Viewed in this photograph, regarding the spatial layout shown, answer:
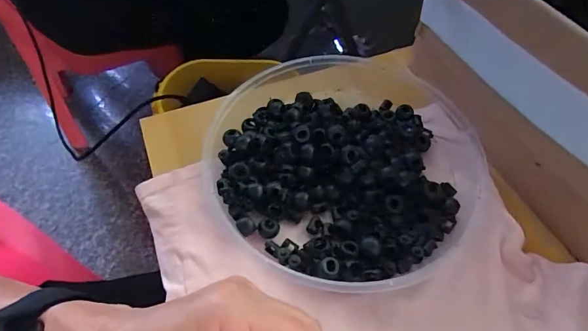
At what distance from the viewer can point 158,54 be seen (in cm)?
78.2

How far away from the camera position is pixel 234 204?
0.324 m

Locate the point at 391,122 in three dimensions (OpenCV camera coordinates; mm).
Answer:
(95, -42, 378)

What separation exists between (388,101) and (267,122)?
0.429ft

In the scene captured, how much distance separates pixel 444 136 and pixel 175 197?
26.8 centimetres

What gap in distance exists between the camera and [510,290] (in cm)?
30.1

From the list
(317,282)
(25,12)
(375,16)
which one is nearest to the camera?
(317,282)

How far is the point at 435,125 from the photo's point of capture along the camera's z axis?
394 millimetres

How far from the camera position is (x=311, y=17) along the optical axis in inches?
45.30

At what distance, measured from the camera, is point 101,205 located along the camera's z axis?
0.910 meters

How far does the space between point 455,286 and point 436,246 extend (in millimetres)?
33

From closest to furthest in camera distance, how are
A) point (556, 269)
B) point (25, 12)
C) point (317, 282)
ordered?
1. point (317, 282)
2. point (556, 269)
3. point (25, 12)

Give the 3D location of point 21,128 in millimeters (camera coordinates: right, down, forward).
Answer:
(-707, -95, 1001)

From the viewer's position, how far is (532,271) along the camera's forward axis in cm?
30.5

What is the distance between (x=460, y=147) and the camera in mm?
376

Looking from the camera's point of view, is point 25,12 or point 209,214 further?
point 25,12

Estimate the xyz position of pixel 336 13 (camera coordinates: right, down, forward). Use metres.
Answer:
(0.124, -0.445, 1.130)

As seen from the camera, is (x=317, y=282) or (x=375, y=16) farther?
(x=375, y=16)

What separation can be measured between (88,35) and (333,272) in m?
0.669

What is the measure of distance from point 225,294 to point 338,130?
7.58 inches

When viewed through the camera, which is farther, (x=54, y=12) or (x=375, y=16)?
(x=375, y=16)

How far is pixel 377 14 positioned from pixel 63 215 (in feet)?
3.280

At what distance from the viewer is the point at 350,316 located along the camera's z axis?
0.928ft
